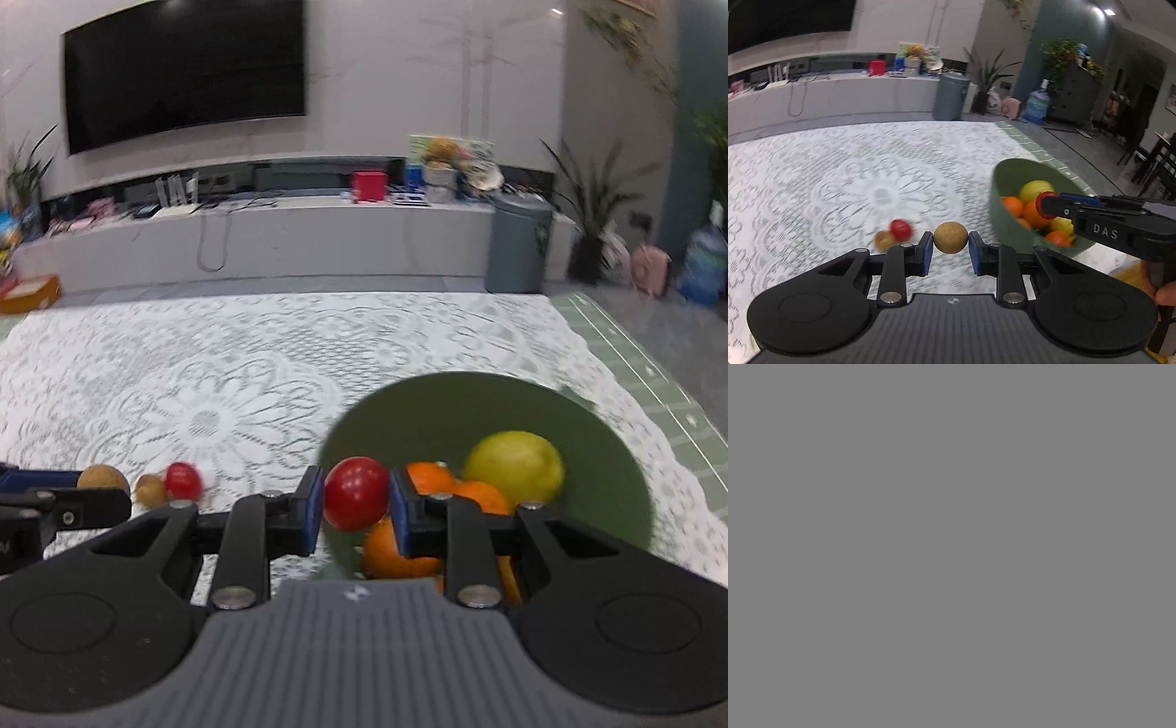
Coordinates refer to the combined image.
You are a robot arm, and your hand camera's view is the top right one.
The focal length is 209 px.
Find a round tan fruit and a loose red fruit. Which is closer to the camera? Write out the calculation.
Round tan fruit: pixel (951, 237), depth ≈ 14.7 cm
Loose red fruit: pixel (901, 230), depth ≈ 25.8 cm
Comparison: 14.7 < 25.8
Closer to the camera: round tan fruit
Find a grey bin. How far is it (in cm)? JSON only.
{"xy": [951, 95], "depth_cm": 157.1}
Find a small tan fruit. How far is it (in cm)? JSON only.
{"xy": [883, 239], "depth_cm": 24.2}
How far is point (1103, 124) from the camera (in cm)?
373.4
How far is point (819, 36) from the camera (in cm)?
109.4
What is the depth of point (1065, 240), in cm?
25.2
